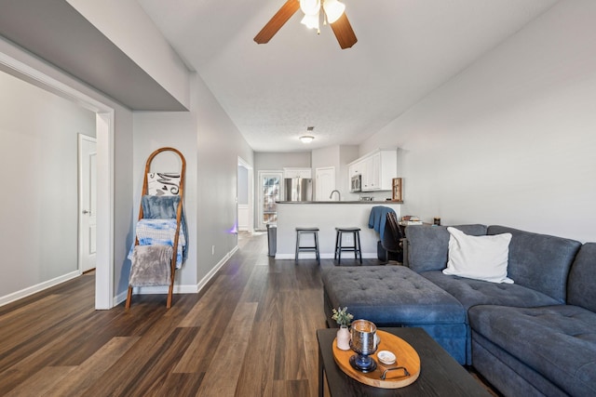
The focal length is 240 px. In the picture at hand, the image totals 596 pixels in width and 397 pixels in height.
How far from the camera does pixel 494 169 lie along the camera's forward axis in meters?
2.47

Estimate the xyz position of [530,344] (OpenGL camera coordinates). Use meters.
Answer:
(1.15, -0.72, -1.18)

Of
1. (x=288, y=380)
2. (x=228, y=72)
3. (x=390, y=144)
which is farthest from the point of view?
(x=390, y=144)

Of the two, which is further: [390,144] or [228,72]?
[390,144]

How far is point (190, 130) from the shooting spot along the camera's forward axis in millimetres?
2914

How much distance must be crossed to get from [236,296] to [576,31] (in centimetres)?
385

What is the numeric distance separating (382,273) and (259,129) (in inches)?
165

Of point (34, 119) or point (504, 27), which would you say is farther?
point (34, 119)

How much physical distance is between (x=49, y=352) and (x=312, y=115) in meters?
4.36

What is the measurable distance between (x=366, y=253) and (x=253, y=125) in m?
3.45

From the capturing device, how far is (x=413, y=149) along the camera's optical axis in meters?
4.00

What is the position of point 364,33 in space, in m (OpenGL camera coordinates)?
(0.62, 1.52, -2.21)

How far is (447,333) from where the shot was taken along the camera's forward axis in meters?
1.59

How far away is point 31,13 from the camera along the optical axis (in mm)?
1379

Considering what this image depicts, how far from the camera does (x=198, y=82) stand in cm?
297

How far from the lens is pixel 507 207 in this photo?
2.33 meters

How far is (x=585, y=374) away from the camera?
966 millimetres

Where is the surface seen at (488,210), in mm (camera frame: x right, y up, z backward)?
(2023, -129, -2533)

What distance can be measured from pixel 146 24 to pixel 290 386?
292 centimetres

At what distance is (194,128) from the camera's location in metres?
2.92

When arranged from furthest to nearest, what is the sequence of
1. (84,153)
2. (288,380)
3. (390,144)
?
(390,144), (84,153), (288,380)

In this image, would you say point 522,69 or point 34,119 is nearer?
point 522,69

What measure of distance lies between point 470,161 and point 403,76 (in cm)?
133
